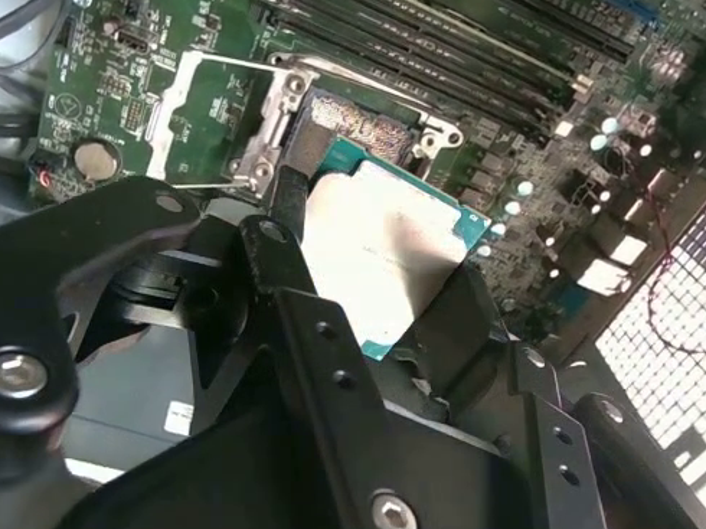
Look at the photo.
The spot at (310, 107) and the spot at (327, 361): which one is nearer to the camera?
the spot at (327, 361)
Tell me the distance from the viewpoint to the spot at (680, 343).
about 10.5 in
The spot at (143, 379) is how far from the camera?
about 9.3 in
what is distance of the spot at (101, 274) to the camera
about 3.3 in
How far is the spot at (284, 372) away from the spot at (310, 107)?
about 8.4 in
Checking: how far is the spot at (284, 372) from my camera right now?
about 3.2 in
